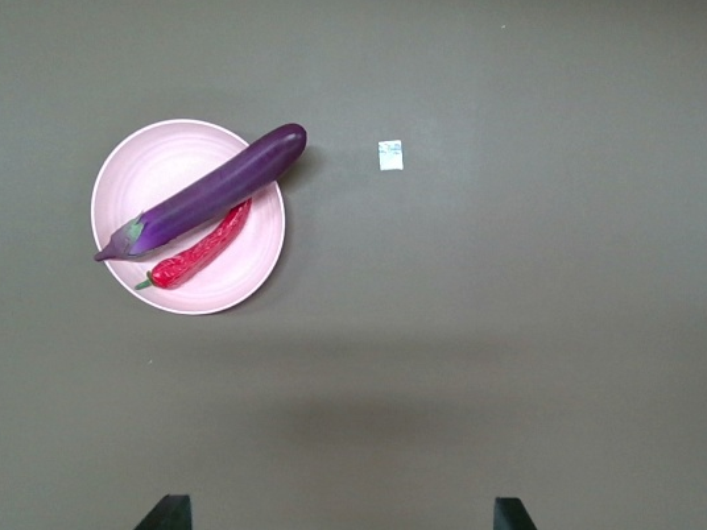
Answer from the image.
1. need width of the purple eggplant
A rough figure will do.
4 cm
